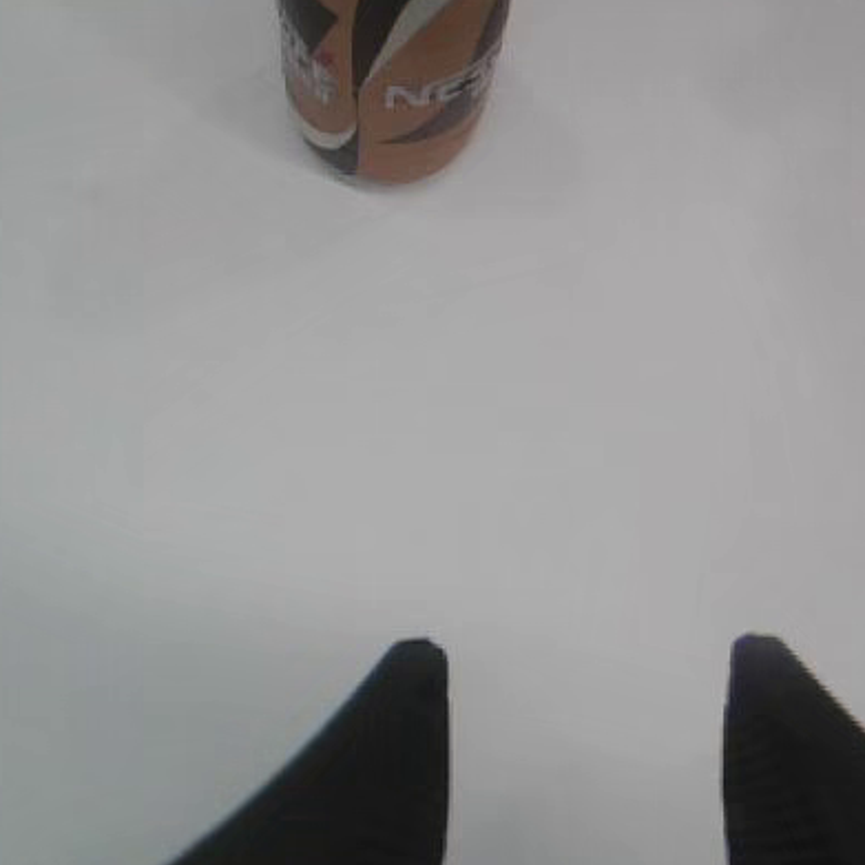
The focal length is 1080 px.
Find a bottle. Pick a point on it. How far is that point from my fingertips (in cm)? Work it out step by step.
Where the fingertips would meet: pixel (591, 716), depth ≈ 12.0 cm
Bottle: pixel (388, 18), depth ≈ 24.4 cm
Forward = object depth - fingertip depth = 24.4 - 12.0 = 12.4 cm
Right of the fingertips ≈ -4.3 cm
Down from the fingertips ≈ -12.4 cm
Distance = sqrt(forward^2 + right^2 + down^2) = sqrt(12.4^2 + (-4.3)^2 + (-12.4)^2) = 18.1 cm
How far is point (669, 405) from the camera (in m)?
0.337
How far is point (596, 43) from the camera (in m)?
0.353
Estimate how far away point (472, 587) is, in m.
0.314
